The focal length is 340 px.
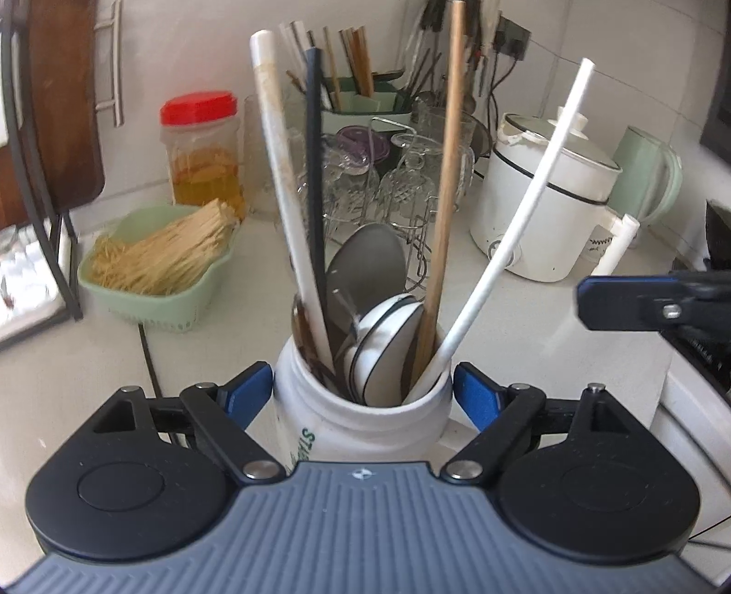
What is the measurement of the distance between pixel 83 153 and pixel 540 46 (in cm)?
103.3

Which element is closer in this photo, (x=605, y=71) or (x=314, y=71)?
(x=314, y=71)

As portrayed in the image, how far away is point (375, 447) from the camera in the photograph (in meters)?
0.121

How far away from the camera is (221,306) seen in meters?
0.307

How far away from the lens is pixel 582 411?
0.077m

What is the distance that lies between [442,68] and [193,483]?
24.10 inches

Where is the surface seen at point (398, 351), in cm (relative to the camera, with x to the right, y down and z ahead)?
(1.2, 2.0, 12.6)

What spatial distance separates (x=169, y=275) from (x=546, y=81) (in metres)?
1.081

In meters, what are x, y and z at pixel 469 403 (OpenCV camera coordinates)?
(0.038, 0.039, 0.120)

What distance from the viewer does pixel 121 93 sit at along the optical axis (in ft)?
0.817

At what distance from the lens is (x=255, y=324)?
29.8 centimetres

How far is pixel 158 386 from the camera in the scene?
234mm

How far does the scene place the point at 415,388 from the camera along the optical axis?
12.7 centimetres

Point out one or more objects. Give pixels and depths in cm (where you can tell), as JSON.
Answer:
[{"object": "black stick", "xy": [315, 182], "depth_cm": 12.6}, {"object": "white jar", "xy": [365, 412], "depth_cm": 11.4}, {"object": "thin white handle", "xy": [516, 228]}, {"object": "table", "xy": [66, 376]}, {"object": "wooden stick", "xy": [445, 173]}]

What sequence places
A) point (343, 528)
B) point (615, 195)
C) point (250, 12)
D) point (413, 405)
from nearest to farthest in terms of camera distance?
point (343, 528)
point (413, 405)
point (250, 12)
point (615, 195)

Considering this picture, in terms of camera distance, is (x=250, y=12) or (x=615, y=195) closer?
(x=250, y=12)

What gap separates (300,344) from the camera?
0.127 meters

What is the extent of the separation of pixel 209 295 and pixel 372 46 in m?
0.442
